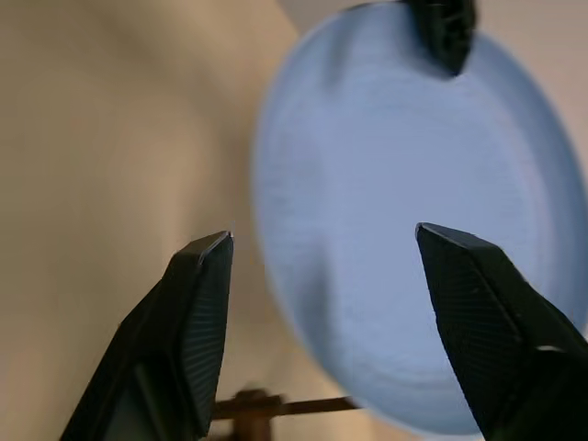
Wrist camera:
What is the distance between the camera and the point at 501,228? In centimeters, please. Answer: 18.9 centimeters from the camera.
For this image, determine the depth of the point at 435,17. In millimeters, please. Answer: The depth is 175 millimeters.
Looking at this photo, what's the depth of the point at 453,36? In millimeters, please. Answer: About 182 millimeters.
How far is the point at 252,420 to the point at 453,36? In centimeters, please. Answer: Somewhere around 25.3 centimeters.
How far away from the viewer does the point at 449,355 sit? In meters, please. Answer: Looks like 0.084 meters.
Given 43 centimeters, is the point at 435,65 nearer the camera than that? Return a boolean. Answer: true
